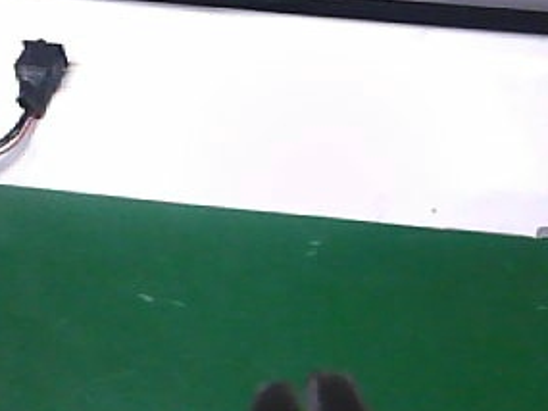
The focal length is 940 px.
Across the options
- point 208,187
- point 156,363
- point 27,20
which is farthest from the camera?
point 27,20

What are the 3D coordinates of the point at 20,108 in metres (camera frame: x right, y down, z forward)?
(-0.123, -0.047, 0.463)

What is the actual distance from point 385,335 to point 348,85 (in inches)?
7.31

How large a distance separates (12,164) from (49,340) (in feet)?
0.500

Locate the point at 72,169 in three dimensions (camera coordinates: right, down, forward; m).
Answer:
(-0.093, -0.016, 0.440)

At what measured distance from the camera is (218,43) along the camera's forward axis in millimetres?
484

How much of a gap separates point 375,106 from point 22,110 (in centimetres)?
17.1

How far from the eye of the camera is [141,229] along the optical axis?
0.336 meters

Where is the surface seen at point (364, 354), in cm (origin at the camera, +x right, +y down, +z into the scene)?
(2.9, 4.8, 30.6)

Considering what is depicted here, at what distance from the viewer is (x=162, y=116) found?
0.457 metres

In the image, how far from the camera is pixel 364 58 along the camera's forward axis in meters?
0.475

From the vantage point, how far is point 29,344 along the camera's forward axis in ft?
1.024

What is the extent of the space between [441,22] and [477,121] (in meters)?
0.069

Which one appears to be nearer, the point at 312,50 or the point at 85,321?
the point at 85,321

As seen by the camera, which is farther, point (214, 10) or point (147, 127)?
point (214, 10)

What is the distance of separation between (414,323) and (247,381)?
0.058 meters

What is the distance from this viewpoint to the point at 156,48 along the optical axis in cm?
48.3

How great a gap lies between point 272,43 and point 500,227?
6.05 inches

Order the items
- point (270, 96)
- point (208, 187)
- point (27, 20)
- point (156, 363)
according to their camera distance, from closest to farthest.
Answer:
point (156, 363), point (208, 187), point (270, 96), point (27, 20)

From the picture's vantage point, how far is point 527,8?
0.481 m

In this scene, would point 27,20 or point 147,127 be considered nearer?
point 147,127

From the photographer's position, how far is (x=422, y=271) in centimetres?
32.2

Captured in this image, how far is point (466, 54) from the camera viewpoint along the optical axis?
473 mm
